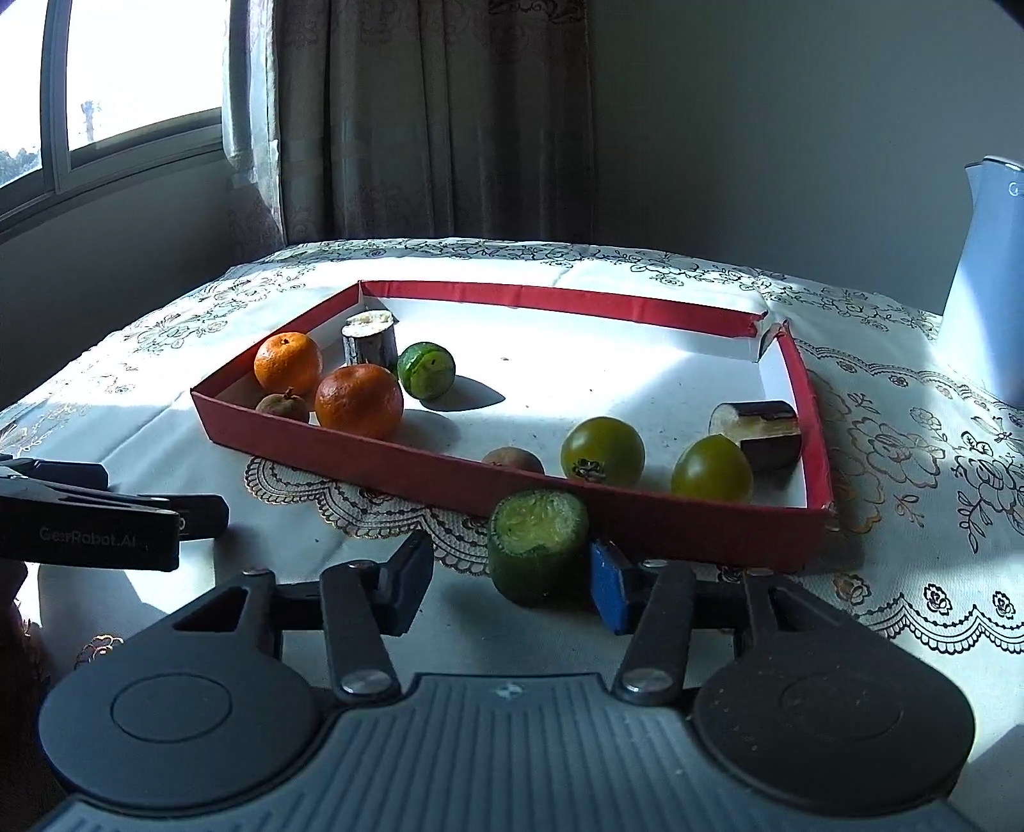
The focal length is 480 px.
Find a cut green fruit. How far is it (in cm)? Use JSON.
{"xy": [535, 530], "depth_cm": 15.0}
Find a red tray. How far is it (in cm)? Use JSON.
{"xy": [652, 524], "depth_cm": 15.8}
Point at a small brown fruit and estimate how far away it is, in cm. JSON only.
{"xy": [282, 402], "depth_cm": 22.6}
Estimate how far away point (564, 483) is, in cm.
16.0
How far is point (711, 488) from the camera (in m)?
0.168
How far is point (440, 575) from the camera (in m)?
0.171
